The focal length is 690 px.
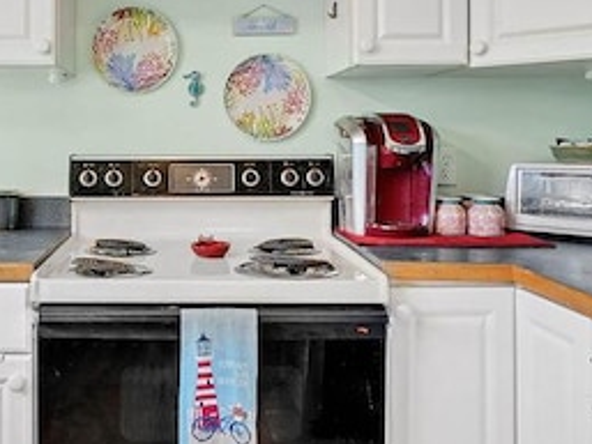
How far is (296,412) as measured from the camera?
1.57 m

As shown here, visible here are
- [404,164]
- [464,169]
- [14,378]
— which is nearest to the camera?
[14,378]

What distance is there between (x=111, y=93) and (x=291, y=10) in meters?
0.62

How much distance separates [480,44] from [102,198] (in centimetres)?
116

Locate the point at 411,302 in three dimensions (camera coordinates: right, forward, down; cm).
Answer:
(24, 161, 17)

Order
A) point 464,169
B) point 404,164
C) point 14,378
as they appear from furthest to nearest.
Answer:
point 464,169, point 404,164, point 14,378

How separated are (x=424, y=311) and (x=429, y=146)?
500 millimetres

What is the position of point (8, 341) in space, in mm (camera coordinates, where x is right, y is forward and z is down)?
(-641, 1490, 265)

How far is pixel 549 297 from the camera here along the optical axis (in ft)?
4.90

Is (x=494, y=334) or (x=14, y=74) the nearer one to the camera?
(x=494, y=334)

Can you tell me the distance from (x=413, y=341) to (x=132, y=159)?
98 centimetres

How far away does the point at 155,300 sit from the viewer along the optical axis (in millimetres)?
1513

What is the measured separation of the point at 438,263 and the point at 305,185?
62 cm

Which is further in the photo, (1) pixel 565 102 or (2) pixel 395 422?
(1) pixel 565 102

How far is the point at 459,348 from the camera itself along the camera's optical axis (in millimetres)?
1630

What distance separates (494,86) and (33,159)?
4.84ft

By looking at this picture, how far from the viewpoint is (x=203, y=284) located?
153 centimetres

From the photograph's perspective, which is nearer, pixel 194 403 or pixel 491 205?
pixel 194 403

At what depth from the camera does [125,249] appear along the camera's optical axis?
1868 millimetres

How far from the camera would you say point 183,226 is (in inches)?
83.1

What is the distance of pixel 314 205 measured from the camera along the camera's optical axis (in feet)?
7.08

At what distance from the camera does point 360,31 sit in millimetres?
1838

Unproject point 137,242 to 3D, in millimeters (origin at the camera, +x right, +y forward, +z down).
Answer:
(-464, 1966, 58)
